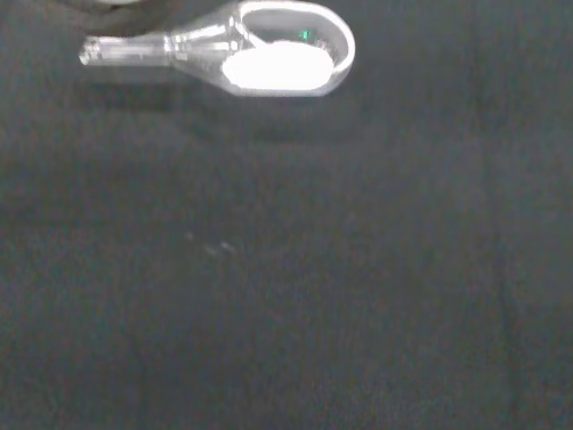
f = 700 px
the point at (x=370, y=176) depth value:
10.4 inches.
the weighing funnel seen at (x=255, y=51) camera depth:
10.8 inches.
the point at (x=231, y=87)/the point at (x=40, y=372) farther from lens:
The point at (x=231, y=87).
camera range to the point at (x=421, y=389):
9.0 inches.
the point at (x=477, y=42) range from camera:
11.6 inches.
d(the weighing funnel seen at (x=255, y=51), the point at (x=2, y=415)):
6.2 inches.
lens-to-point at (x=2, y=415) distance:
8.9 inches.
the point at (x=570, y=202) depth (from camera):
10.2 inches.
